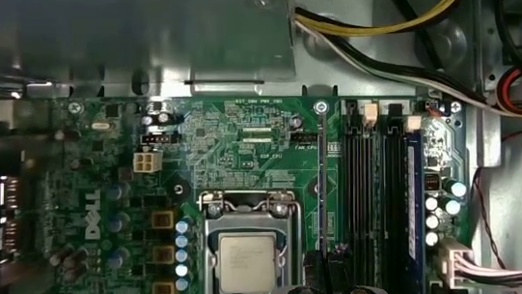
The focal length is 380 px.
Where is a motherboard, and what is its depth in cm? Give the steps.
Pixel: (181, 203)
Edge pixels: (40, 221), (466, 214)
Size in pixels = √((466 - 40)² + (221 - 214)²) = 426 px
Real size ≈ 22.8 cm
Depth = focal length · real size / size in pixels = 380 · 22.8 / 426 = 20.3 cm
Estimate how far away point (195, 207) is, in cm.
20.4
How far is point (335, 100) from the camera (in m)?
0.208
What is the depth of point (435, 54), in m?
0.216
